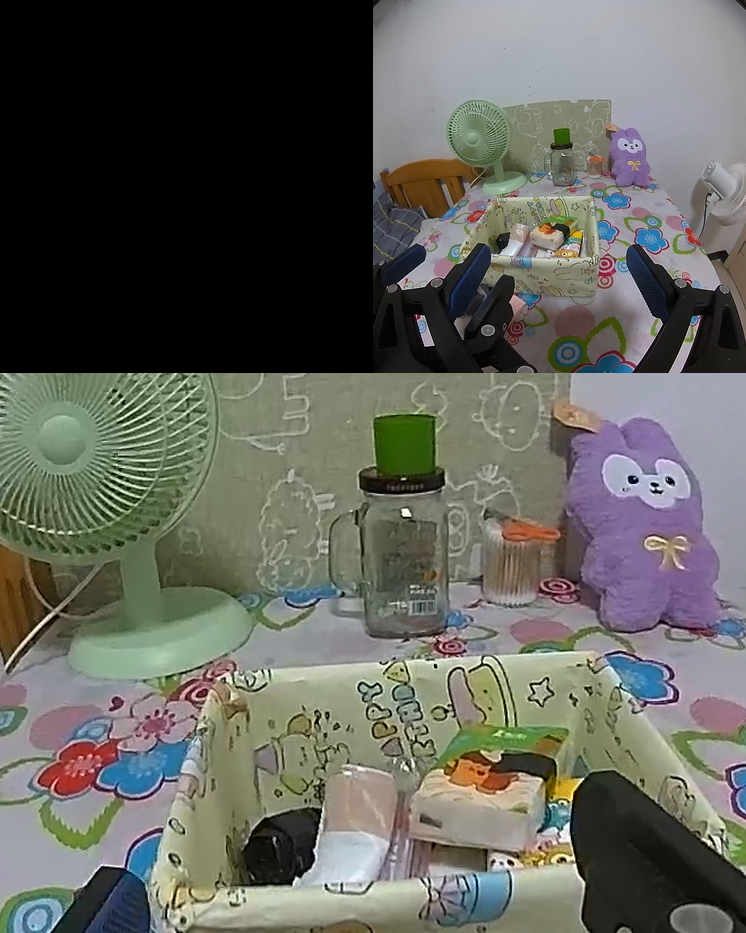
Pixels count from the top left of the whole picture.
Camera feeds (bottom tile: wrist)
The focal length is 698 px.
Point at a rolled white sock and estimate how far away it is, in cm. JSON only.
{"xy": [349, 857], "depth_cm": 26.7}
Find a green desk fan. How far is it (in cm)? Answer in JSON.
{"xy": [84, 461], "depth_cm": 42.5}
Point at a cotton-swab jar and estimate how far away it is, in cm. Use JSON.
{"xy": [513, 563], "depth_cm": 63.9}
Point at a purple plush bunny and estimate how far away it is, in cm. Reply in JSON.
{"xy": [643, 524], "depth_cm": 58.7}
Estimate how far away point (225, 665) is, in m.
0.566
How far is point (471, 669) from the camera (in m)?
0.339
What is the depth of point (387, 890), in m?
0.203
